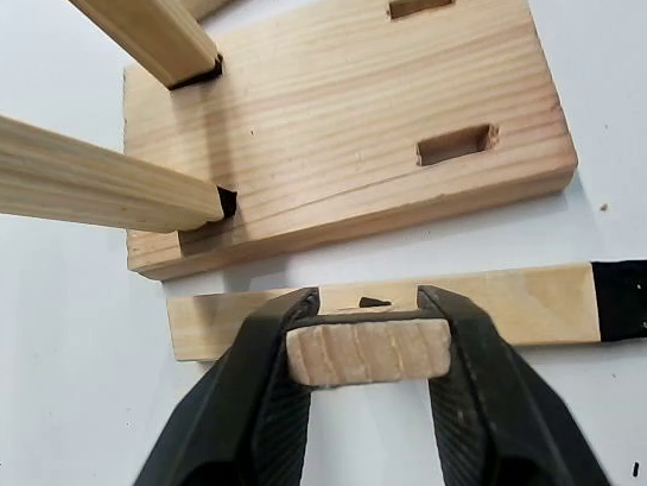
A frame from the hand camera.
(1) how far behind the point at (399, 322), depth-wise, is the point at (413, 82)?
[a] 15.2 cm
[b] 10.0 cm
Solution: [b]
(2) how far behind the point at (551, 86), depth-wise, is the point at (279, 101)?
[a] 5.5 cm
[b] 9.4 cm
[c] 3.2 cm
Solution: [c]
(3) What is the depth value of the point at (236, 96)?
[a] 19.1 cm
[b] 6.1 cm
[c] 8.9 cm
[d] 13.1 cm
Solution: [a]
